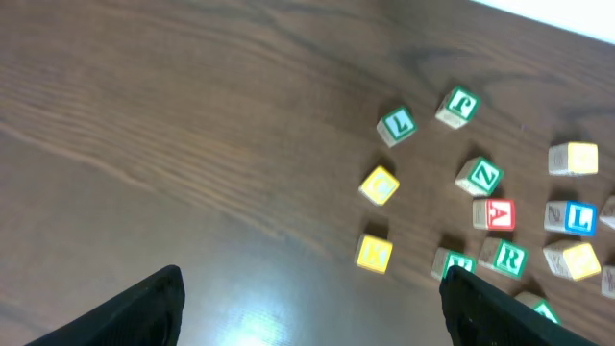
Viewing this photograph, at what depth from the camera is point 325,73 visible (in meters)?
0.373

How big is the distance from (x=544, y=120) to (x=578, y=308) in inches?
8.25

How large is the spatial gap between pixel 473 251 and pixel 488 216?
4.9 cm

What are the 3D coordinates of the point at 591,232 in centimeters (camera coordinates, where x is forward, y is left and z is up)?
(31.5, -28.8, -6.0)

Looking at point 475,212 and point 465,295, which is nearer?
point 465,295

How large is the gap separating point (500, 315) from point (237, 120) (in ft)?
1.115

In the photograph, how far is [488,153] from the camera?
357 millimetres

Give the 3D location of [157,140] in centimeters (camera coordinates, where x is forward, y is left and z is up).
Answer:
(37.0, 18.1, 3.9)

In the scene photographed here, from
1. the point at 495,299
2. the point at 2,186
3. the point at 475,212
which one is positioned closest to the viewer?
the point at 495,299

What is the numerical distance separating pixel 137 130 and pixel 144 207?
93 millimetres

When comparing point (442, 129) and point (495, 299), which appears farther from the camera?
point (442, 129)

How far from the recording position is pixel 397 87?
368 millimetres

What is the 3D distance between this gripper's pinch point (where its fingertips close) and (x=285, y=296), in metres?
0.271

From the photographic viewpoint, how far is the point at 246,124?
0.368m

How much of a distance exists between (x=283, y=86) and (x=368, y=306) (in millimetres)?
269

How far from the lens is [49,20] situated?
15.42 inches

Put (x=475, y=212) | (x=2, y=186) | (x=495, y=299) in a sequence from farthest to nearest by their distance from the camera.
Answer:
(x=2, y=186), (x=475, y=212), (x=495, y=299)

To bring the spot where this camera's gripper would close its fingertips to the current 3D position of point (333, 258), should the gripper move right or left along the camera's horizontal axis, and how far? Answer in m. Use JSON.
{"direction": "right", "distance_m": 0.028}

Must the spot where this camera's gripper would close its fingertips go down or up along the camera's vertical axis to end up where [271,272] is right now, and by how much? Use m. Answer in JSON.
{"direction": "down", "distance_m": 0.077}

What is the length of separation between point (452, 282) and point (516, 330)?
26 millimetres

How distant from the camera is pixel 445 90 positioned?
36.6 centimetres

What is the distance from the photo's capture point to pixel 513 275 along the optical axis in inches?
12.29

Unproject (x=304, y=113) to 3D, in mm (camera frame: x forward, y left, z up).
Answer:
(368, 6, 70)

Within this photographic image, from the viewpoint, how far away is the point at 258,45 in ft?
1.245

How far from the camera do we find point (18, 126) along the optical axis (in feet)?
1.237

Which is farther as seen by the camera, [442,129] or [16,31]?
[16,31]

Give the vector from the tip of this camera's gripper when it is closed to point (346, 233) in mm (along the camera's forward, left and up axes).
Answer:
(256, -43, -33)
